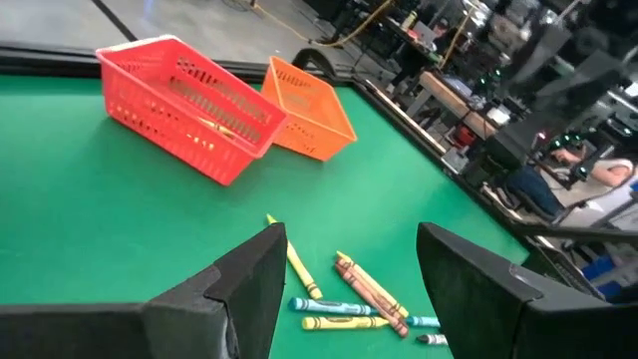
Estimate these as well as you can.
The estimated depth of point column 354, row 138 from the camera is 41cm.
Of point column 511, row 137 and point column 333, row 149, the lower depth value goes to point column 333, row 149.
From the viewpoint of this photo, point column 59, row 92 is 27cm away.
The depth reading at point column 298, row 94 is 49cm.
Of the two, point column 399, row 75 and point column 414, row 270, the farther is point column 399, row 75.
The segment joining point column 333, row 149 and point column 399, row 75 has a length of 339cm.
